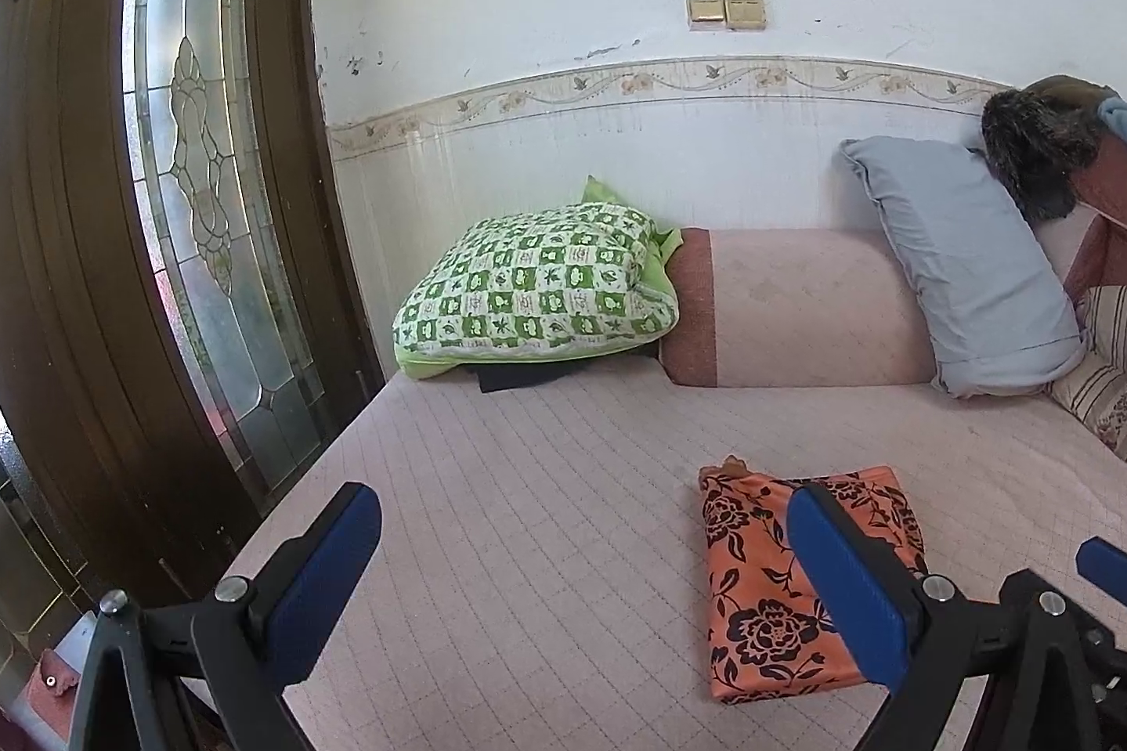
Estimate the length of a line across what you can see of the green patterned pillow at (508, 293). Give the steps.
Real span ≈ 49.4 cm
Endpoints: (398, 313), (662, 266)
Span in pixels = sqrt((662 - 398)^2 + (313 - 266)^2) = 268 px
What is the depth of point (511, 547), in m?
0.516
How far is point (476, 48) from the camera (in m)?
0.982
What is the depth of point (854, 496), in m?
0.449
